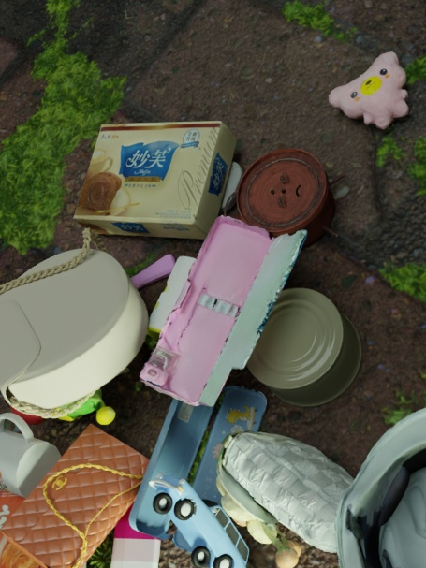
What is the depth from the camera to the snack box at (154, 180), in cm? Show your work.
Edge pixels: (83, 184), (235, 185)
Real span parallel to the image plane ≈ 21.2 cm
Apparent span = √((235 - 83)² + (185 - 184)²) = 152 px
Focal length ≈ 860 px
Distance from the camera = focal length · real span / apparent span = 860 · 21.2 / 152 = 119.9 cm
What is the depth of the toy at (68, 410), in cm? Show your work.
Edge pixels: (12, 409), (113, 409)
Real span parallel to the image plane ≈ 13.2 cm
Apparent span = 113 - 12 = 101 px
Distance from the camera = focal length · real span / apparent span = 860 · 13.2 / 101 = 112.4 cm
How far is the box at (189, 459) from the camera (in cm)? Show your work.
Edge pixels: (229, 386), (164, 540)
Real span parallel to the image plane ≈ 20.2 cm
Apparent span = √((229 - 164)² + (540 - 386)²) = 167 px
Distance from the camera = focal length · real span / apparent span = 860 · 20.2 / 167 = 104.0 cm
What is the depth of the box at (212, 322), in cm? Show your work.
Edge pixels: (253, 227), (170, 397)
Real span parallel to the image plane ≈ 22.2 cm
Apparent span = √((253 - 170)² + (397 - 227)²) = 189 px
Distance from the camera = focal length · real span / apparent span = 860 · 22.2 / 189 = 101.0 cm
